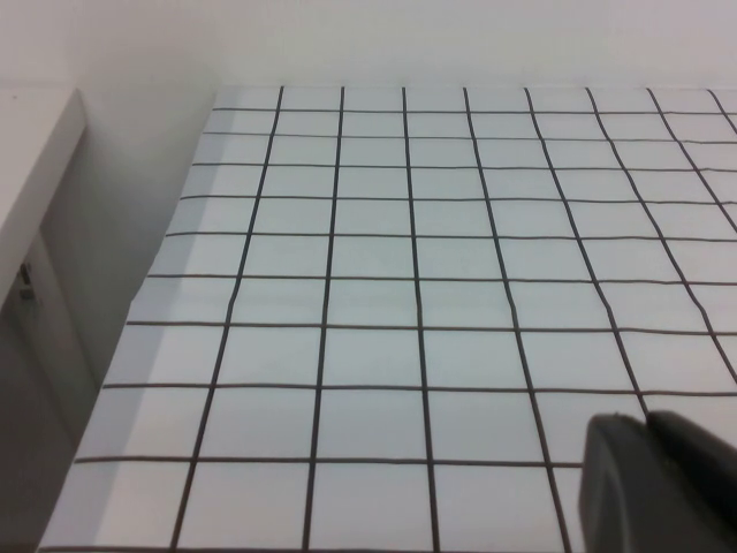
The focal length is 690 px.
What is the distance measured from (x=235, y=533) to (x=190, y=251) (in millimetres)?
213

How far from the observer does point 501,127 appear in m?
0.621

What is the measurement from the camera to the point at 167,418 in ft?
1.184

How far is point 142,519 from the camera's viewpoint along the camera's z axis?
0.317 metres

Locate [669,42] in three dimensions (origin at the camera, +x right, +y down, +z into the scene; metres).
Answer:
(0.274, -0.218, 0.627)

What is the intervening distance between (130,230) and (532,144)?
419mm

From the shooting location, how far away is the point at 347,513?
326mm

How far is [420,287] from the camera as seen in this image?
1.488 feet

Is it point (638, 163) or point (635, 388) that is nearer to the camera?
point (635, 388)

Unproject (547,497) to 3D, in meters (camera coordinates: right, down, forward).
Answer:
(0.089, 0.102, 0.339)

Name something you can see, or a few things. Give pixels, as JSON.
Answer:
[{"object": "white ledge", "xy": [36, 172]}]

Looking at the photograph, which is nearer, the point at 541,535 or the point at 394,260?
the point at 541,535

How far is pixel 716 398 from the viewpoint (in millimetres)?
392

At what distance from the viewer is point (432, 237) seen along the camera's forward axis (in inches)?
19.49

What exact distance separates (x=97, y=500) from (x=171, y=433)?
4.7 centimetres

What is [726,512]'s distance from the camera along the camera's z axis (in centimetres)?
8.3

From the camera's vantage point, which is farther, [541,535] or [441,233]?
[441,233]

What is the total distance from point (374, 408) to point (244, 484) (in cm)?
8.0
